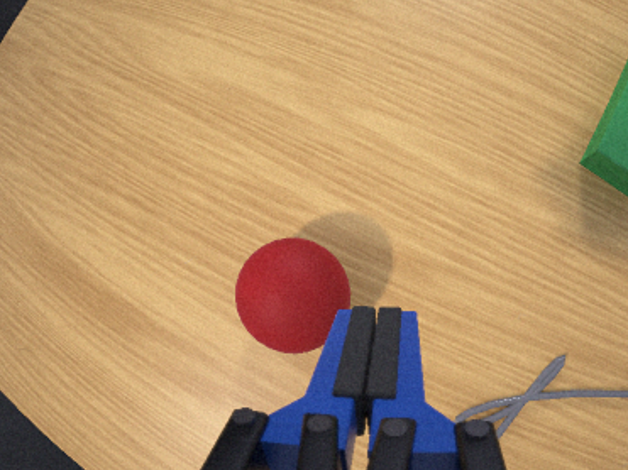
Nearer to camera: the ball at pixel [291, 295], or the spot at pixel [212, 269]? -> the ball at pixel [291, 295]
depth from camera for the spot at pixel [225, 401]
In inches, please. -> 11.4 in
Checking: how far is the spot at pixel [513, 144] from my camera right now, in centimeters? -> 27.5 cm
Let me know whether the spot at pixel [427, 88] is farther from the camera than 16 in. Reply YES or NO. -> NO
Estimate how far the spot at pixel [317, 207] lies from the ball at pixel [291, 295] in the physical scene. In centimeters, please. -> 8.8 cm
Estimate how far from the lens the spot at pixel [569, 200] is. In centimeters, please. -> 26.3 cm
